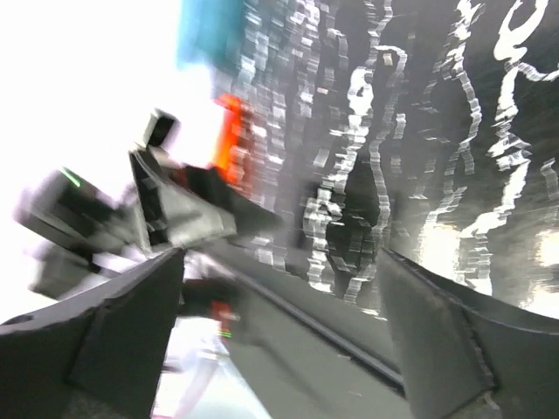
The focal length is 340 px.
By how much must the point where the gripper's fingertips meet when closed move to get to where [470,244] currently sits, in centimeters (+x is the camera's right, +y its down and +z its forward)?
(11.0, -0.1, 4.7)

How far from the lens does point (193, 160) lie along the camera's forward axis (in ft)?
2.477

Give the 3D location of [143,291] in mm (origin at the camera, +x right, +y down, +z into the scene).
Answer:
(-44, 25, 107)

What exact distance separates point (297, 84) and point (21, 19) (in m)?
0.616

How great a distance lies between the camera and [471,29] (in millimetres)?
207

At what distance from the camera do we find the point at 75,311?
8.2 centimetres

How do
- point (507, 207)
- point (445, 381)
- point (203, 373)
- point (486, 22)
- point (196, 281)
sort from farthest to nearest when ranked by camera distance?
point (203, 373) → point (196, 281) → point (486, 22) → point (507, 207) → point (445, 381)

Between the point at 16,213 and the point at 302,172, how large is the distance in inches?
11.22

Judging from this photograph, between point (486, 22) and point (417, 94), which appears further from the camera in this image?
point (417, 94)

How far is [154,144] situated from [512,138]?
321 millimetres

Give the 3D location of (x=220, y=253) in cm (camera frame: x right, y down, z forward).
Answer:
(-11.2, 7.3, 61.6)

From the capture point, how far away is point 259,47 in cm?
53.5

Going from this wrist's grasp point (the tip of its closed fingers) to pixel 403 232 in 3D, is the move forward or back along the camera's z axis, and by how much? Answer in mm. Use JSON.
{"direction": "forward", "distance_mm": 92}

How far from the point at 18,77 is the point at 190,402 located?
726mm

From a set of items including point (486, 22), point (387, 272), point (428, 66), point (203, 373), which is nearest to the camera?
point (387, 272)

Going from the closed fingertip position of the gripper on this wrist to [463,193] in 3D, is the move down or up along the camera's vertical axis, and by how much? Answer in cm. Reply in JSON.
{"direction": "up", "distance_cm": 3.1}

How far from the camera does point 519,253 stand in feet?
0.564

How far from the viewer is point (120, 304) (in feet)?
0.303

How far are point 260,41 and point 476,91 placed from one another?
1.360 feet

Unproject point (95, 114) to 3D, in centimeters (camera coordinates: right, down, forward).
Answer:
(-39.6, -20.8, 71.7)

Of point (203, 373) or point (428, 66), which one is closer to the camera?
point (428, 66)

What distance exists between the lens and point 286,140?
0.420 meters

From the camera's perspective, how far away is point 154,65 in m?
0.759

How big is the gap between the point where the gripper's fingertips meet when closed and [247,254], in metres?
0.356

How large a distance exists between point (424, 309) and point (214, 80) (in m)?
0.784

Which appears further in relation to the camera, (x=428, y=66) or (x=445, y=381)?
(x=428, y=66)

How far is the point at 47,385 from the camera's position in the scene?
0.065m
